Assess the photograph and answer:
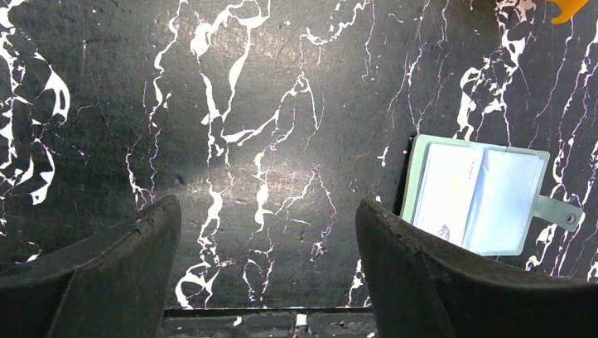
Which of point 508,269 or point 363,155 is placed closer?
point 508,269

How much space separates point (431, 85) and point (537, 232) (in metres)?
0.209

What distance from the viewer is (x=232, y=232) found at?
25.2 centimetres

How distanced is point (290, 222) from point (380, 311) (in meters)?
0.152

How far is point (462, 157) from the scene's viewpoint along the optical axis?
30.9 centimetres

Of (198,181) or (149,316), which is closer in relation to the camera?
(149,316)

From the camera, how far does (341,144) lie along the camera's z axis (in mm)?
270

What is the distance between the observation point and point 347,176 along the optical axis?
0.278 metres

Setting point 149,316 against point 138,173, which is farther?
point 138,173

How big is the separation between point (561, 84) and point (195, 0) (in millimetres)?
332

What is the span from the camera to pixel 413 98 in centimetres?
28.4

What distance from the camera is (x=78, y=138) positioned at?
0.201 meters

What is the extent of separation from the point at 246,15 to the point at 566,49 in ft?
0.970

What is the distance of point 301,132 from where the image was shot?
0.836 feet

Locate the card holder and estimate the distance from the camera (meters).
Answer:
[479, 196], 0.326 meters

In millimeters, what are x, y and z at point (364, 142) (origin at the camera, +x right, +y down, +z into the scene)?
(50, -21, 277)

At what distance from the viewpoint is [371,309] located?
320 mm

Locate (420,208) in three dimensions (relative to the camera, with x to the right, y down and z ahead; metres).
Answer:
(0.099, 0.032, 0.302)
